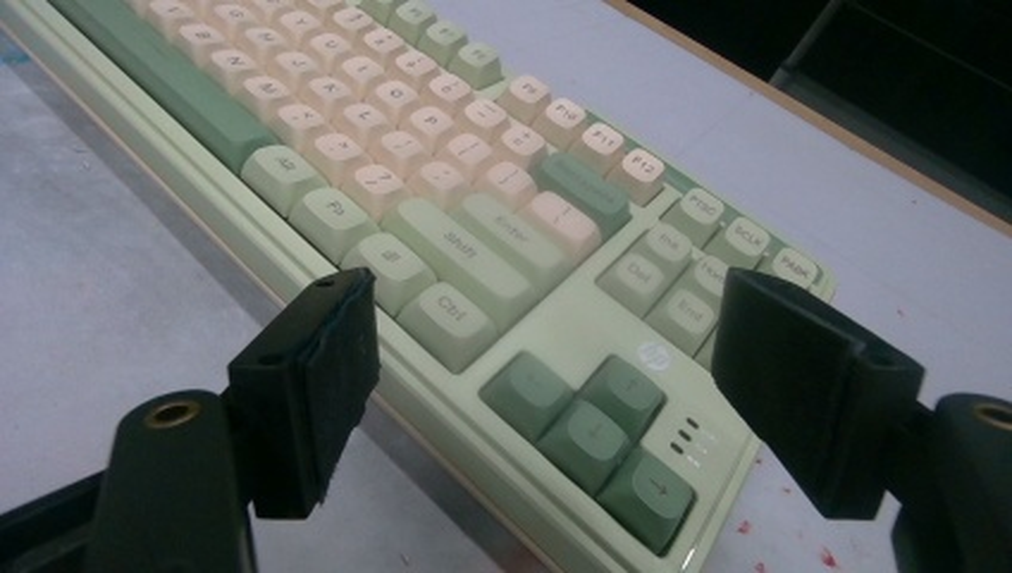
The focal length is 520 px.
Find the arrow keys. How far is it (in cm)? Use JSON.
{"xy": [590, 430], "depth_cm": 12.6}
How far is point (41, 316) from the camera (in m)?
0.136
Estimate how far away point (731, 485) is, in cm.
13.4
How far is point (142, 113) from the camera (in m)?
0.166
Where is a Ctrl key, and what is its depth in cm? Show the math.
Position in the image: (447, 313)
Edges: (418, 296), (480, 355)
Apparent span = √((480 - 418)² + (355 - 296)²) = 86 px
Physical span ≈ 2.3 cm
Distance = focal length × physical span / apparent span = 520 × 2.3 / 86 = 13.9 cm
